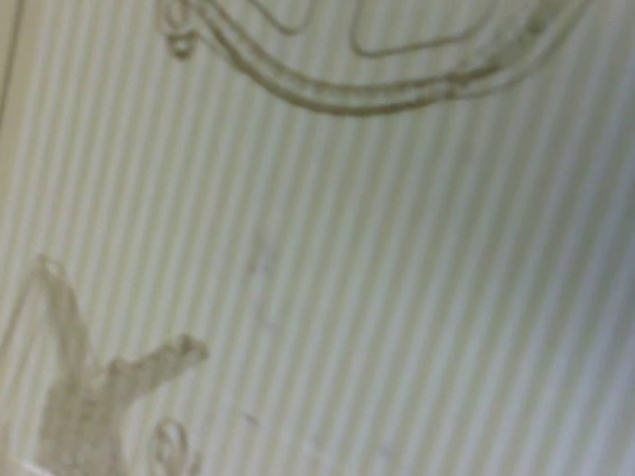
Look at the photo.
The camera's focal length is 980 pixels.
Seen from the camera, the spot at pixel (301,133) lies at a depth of 118 mm.
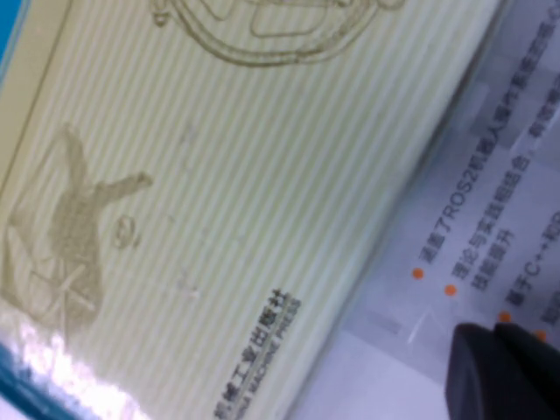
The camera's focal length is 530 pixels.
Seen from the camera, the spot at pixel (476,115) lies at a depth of 126 mm.
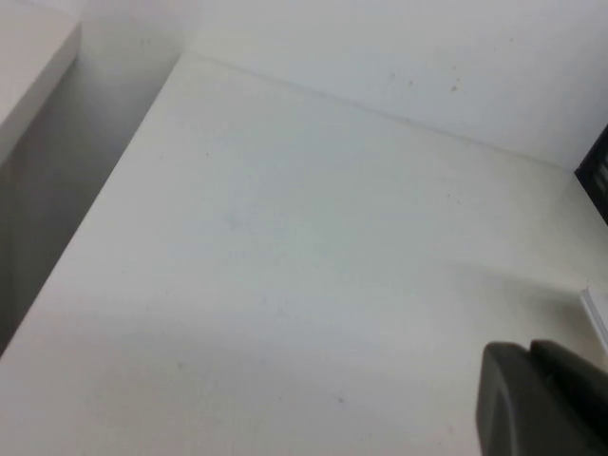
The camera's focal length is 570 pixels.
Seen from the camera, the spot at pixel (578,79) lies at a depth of 545 mm.
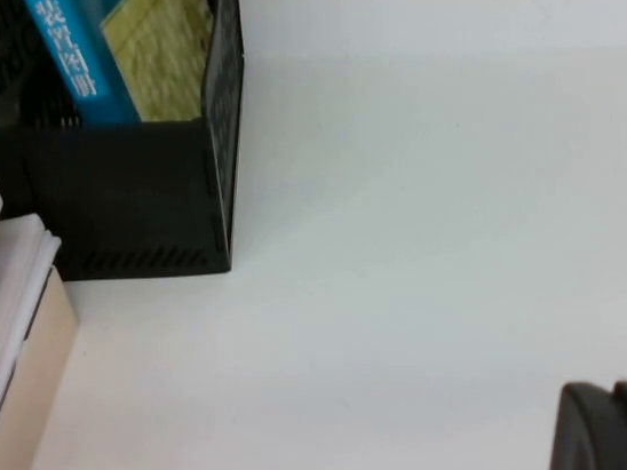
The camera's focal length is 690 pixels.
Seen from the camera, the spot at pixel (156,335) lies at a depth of 336 mm.
